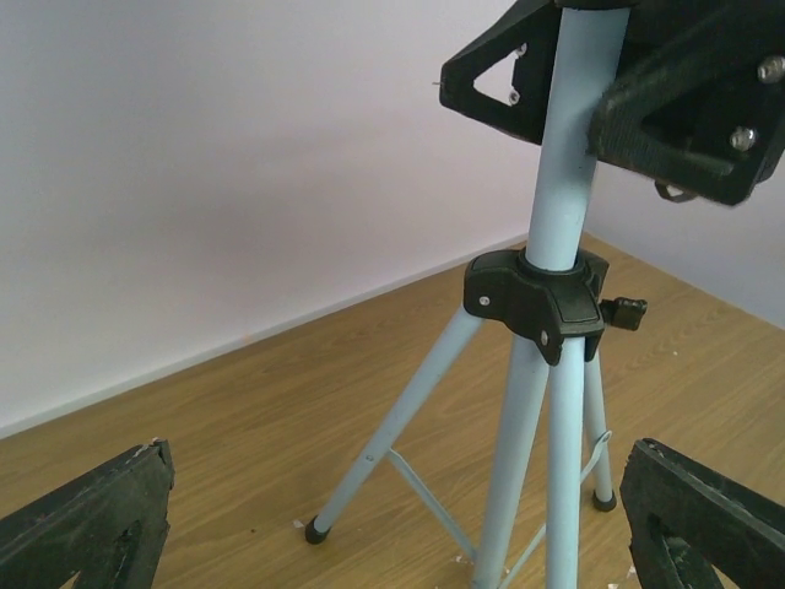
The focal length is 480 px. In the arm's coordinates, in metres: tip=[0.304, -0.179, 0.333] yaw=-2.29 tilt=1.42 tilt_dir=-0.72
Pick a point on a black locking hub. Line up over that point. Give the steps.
Black locking hub: pixel (540, 301)
Going straight down, the gripper lands: below the image
Error right in the image: about 0.058 m
Error up in the image: about 0.093 m
Image right, in the arm's axes = (cos(yaw), sin(yaw)) = (cos(-2.29), sin(-2.29)) = (-0.659, -0.752)
Image up, in the arm's axes = (-sin(yaw), cos(yaw)) = (0.752, -0.659)
Move = error right * image right + error up * image up = 0.058 * (-0.659, -0.752) + 0.093 * (0.752, -0.659) = (0.032, -0.105) m
Goal = tip + move = (0.304, -0.179) + (0.032, -0.105) = (0.336, -0.284) m
Length of the move = sqrt(0.032^2 + (-0.105)^2) = 0.110 m
Lined up already (within 0.02 m)? 0.110 >= 0.02, so no
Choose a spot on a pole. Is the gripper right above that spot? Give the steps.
Pole: pixel (567, 160)
Going straight down, the gripper lands: below the image
Error right in the image: about 0.066 m
Error up in the image: about 0.113 m
Image right, in the arm's axes = (cos(yaw), sin(yaw)) = (cos(-2.29), sin(-2.29)) = (-0.659, -0.752)
Image up, in the arm's axes = (-sin(yaw), cos(yaw)) = (0.752, -0.659)
Move = error right * image right + error up * image up = 0.066 * (-0.659, -0.752) + 0.113 * (0.752, -0.659) = (0.041, -0.124) m
Goal = tip + move = (0.304, -0.179) + (0.041, -0.124) = (0.345, -0.303) m
Length of the move = sqrt(0.041^2 + (-0.124)^2) = 0.131 m
Lined up (within 0.02 m)? 0.131 >= 0.02, so no
